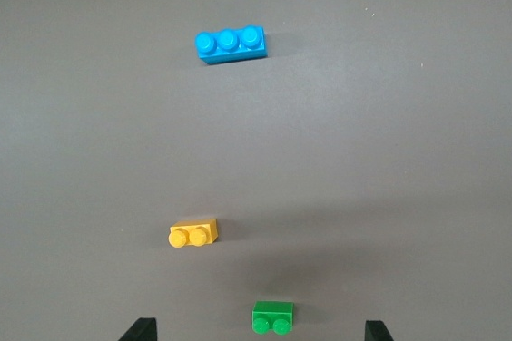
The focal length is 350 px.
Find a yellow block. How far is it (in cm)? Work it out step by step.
Pixel: (198, 233)
Edge pixels: (169, 235), (217, 231)
Apparent size = sqrt((217 - 169)**2 + (235 - 231)**2) = 48 px
Real size ~ 7.2 cm
Depth = focal length * real size / apparent size = 350 * 7.2 / 48 = 52.5 cm
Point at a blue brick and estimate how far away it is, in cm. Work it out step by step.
Pixel: (226, 45)
Edge pixels: (197, 49), (265, 40)
Apparent size = sqrt((265 - 197)**2 + (49 - 40)**2) = 69 px
Real size ~ 9.5 cm
Depth = focal length * real size / apparent size = 350 * 9.5 / 69 = 48.2 cm
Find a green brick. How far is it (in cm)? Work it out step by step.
Pixel: (270, 315)
Edge pixels: (252, 316), (292, 319)
Apparent size = sqrt((292 - 252)**2 + (319 - 316)**2) = 40 px
Real size ~ 6.2 cm
Depth = focal length * real size / apparent size = 350 * 6.2 / 40 = 54.2 cm
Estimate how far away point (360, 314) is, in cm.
58.3
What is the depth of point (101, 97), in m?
0.545
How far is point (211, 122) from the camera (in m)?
0.544
